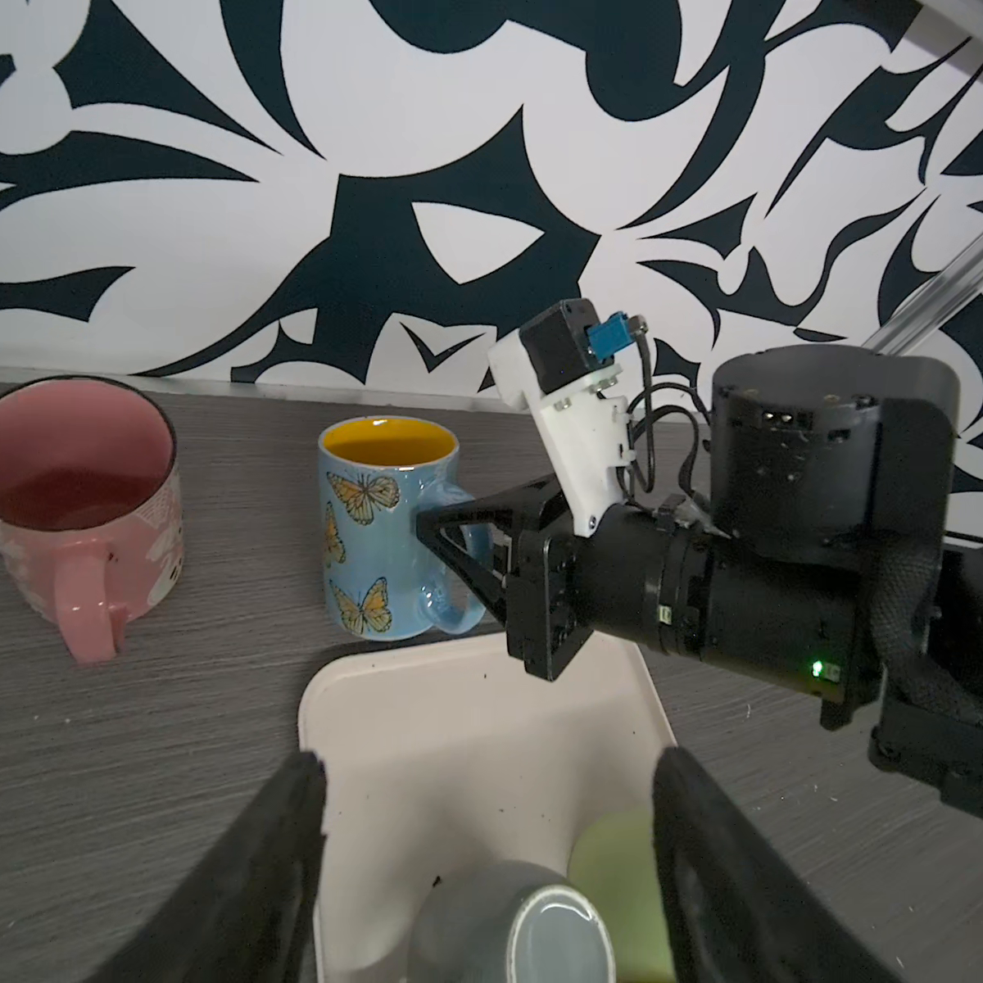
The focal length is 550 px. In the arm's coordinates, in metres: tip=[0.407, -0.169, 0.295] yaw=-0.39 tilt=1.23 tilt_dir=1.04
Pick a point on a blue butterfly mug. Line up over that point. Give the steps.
Blue butterfly mug: pixel (365, 529)
Spot straight below the gripper: (288, 927)
Error right in the image ~ -0.007 m, ignoring height (the point only appears right of the landing spot because of the viewpoint)
Error up in the image ~ 0.151 m
Image right, in the arm's axes = (cos(yaw), sin(yaw)) = (cos(-0.39), sin(-0.39)) = (0.925, -0.380)
Image up, in the arm's axes = (-sin(yaw), cos(yaw)) = (0.380, 0.925)
Move = error right * image right + error up * image up = -0.007 * (0.925, -0.380) + 0.151 * (0.380, 0.925) = (0.051, 0.142) m
New position = tip + move = (0.407, -0.169) + (0.051, 0.142) = (0.458, -0.027) m
Length of the move = sqrt(0.051**2 + 0.142**2) = 0.151 m
Lined up before the move (within 0.02 m)? 0.151 >= 0.02, so no
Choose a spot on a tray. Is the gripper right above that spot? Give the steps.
Tray: pixel (441, 724)
Spot straight below the gripper: (288, 927)
Error right in the image ~ 0.078 m
Error up in the image ~ 0.103 m
Image right, in the arm's axes = (cos(yaw), sin(yaw)) = (cos(-0.39), sin(-0.39)) = (0.925, -0.380)
Image up, in the arm's axes = (-sin(yaw), cos(yaw)) = (0.380, 0.925)
Move = error right * image right + error up * image up = 0.078 * (0.925, -0.380) + 0.103 * (0.380, 0.925) = (0.111, 0.066) m
New position = tip + move = (0.407, -0.169) + (0.111, 0.066) = (0.518, -0.103) m
Length of the move = sqrt(0.111**2 + 0.066**2) = 0.129 m
Lined up (within 0.02 m)? 0.129 >= 0.02, so no
